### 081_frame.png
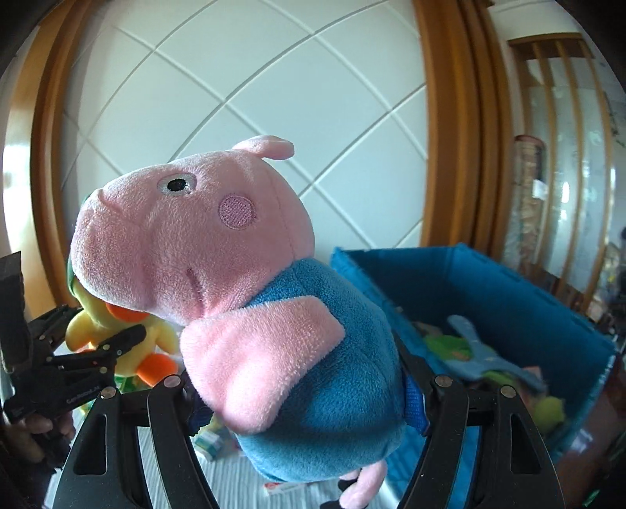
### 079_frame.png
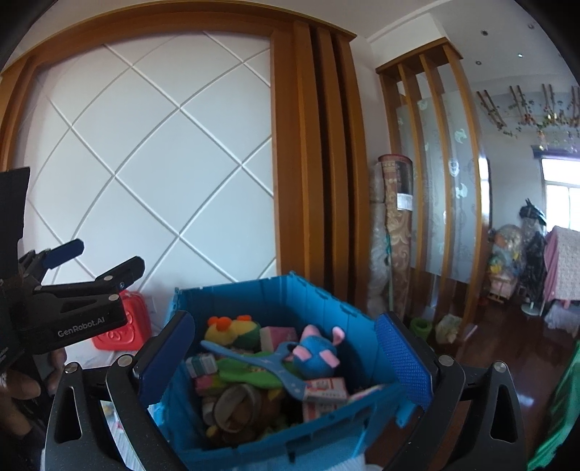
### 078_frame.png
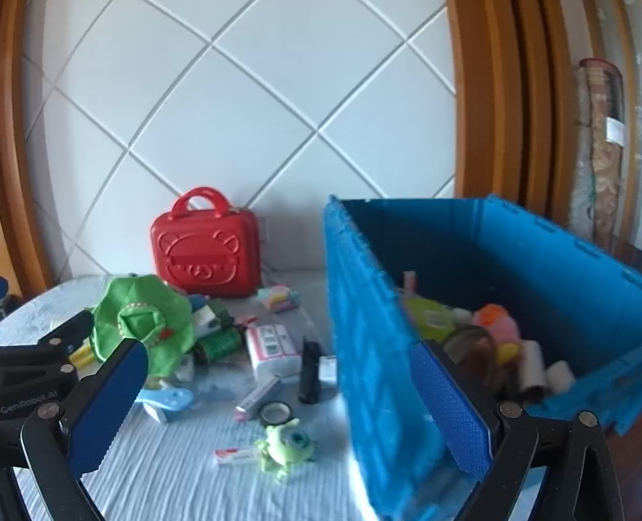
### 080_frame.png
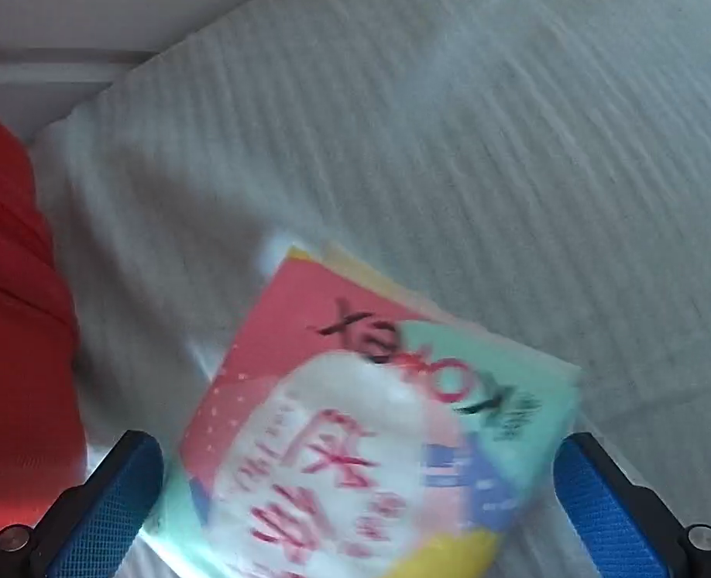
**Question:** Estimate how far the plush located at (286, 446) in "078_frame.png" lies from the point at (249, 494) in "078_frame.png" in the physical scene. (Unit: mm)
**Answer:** Looks like 92 millimeters.

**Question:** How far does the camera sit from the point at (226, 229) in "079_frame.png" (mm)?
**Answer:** I'd estimate 960 millimeters.

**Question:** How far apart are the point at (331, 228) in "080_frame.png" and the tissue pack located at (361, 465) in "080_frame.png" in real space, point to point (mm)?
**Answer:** ~75 millimeters

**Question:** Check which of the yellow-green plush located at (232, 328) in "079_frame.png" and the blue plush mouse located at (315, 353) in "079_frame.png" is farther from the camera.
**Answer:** That's the yellow-green plush.

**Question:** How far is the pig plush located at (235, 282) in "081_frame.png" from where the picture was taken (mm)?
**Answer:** Roughly 85 millimeters from the viewpoint.

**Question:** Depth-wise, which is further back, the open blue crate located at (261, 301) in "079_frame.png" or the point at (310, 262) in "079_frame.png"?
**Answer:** The more distant is the point at (310, 262) in "079_frame.png".

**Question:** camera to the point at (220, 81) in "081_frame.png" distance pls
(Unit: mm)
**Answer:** Somewhere near 609 millimeters.

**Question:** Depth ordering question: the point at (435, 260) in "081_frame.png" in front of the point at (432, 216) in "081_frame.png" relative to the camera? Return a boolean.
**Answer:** True

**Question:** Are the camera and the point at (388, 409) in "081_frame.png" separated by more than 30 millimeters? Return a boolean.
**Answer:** True

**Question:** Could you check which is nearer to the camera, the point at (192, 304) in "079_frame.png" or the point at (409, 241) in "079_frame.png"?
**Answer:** That's the point at (192, 304) in "079_frame.png".

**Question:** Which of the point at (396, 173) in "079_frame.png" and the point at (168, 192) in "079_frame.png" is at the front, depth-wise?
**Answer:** the point at (168, 192) in "079_frame.png"

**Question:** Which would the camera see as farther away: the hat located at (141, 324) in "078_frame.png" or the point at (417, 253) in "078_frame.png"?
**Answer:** The more distant is the point at (417, 253) in "078_frame.png".

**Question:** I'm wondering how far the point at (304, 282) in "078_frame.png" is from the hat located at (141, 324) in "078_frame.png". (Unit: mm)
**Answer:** It comes to 501 millimeters.

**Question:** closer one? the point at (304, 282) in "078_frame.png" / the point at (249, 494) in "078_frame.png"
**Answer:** The point at (249, 494) in "078_frame.png" is closest.

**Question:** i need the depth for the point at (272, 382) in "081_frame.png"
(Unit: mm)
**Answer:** Looks like 67 millimeters.

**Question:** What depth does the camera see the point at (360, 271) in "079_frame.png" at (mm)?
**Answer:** About 1115 millimeters from the camera.

